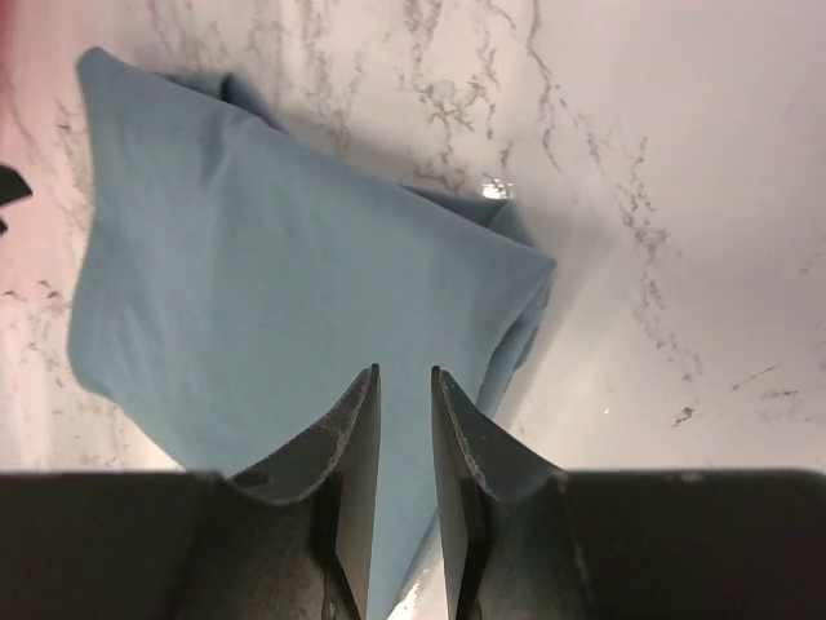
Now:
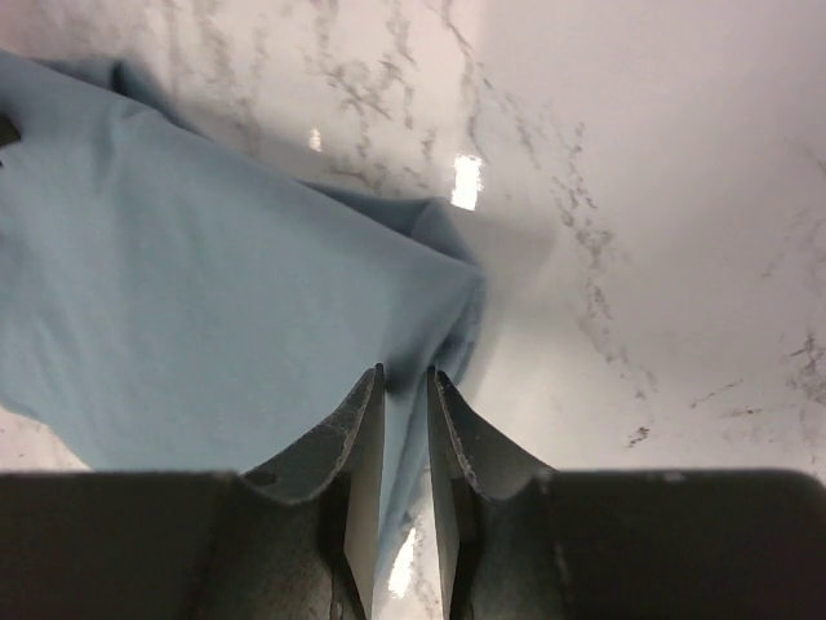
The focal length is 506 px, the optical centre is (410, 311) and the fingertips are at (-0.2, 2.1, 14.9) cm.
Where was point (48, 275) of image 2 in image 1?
[140, 263]
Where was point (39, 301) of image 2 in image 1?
[128, 287]
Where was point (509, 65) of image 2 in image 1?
[583, 87]
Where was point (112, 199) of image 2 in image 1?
[219, 194]
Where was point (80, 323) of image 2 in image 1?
[166, 305]
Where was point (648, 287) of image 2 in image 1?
[698, 280]
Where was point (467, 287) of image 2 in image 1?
[541, 273]
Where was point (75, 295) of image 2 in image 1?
[165, 279]
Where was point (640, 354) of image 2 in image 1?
[688, 340]
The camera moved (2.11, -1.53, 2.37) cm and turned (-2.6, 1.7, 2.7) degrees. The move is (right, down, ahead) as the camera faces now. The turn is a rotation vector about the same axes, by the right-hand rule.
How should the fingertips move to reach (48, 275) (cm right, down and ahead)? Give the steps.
In image 1: (140, 263)
Lens distortion: small
With the camera's turn undone = (140, 263) rotated by (2.6, -1.7, -2.7) degrees = (116, 252)
Parallax in x = 116 - 48 = 68 px
Pixels from centre = 116 - 410 = -294 px
Depth = (focal length · move right - pixels from centre · move ahead) / parallax = (506 · 2.11 - (-294) · 2.37) / 68 = (1067.66 - (-696.78)) / 68 = 1764.44 / 68 = 25.9 cm
Right of the camera ≈ -18.8 cm
Down from the camera ≈ -1.8 cm
From the fingertips = (right, down, depth) - fingertips = (-18.8, -1.8, 25.9) - (-0.2, 2.1, 14.9) = (-18.6, -3.9, 11.0) cm
Is that point where the fingertips would close? no
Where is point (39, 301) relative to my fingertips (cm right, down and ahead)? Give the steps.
In image 1: (128, 287)
Lens distortion: small
With the camera's turn undone = (128, 287) rotated by (2.6, -1.7, -2.7) degrees = (106, 277)
Parallax in x = 106 - 39 = 67 px
Pixels from centre = 106 - 410 = -304 px
Depth = (focal length · move right - pixels from centre · move ahead) / parallax = (506 · 2.11 - (-304) · 2.37) / 67 = (1067.66 - (-720.48)) / 67 = 1788.14 / 67 = 26.7 cm
Right of the camera ≈ -19.9 cm
Down from the camera ≈ -0.5 cm
From the fingertips = (right, down, depth) - fingertips = (-19.9, -0.5, 26.7) - (-0.2, 2.1, 14.9) = (-19.7, -2.6, 11.8) cm
Is that point where the fingertips would close? no
